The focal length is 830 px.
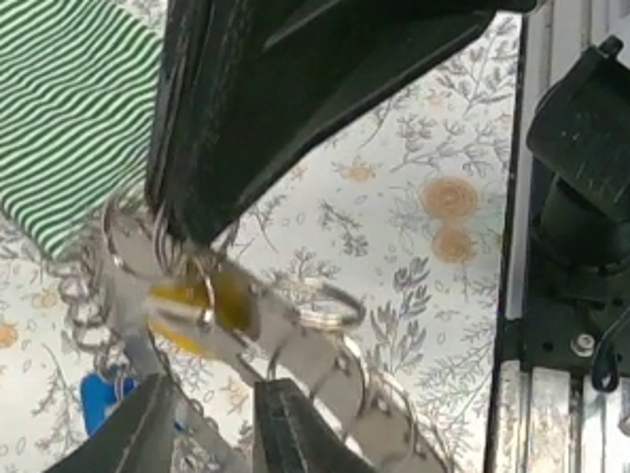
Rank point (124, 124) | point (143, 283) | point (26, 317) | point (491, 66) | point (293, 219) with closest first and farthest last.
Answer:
1. point (143, 283)
2. point (26, 317)
3. point (293, 219)
4. point (124, 124)
5. point (491, 66)

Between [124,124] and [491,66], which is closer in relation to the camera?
[124,124]

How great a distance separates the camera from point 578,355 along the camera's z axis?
0.517 metres

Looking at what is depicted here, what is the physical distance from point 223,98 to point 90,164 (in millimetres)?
492

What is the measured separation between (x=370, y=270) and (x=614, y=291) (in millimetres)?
154

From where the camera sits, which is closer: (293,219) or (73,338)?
(73,338)

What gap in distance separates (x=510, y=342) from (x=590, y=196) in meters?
0.113

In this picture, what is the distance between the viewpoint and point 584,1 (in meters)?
0.724

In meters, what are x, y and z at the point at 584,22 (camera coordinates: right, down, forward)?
(0.217, -0.173, 0.709)

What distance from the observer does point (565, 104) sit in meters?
0.469

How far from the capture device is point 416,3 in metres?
0.177

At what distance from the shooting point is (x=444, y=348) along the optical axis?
53.0 centimetres

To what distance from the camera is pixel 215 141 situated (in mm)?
147

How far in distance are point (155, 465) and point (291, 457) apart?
0.094ft

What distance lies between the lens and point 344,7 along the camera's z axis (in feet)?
0.538

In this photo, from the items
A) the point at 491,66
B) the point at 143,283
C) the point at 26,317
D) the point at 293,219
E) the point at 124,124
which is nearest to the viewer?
the point at 143,283

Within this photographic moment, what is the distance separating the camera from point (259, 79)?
15.1 cm

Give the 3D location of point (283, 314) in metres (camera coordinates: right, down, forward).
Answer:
(-0.007, 0.016, 0.164)

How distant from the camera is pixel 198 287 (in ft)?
0.533

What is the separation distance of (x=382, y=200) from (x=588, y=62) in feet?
0.598

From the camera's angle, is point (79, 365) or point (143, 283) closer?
point (143, 283)

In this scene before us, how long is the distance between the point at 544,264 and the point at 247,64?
0.437m

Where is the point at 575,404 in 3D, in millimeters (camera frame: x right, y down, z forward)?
(156, 102, 510)
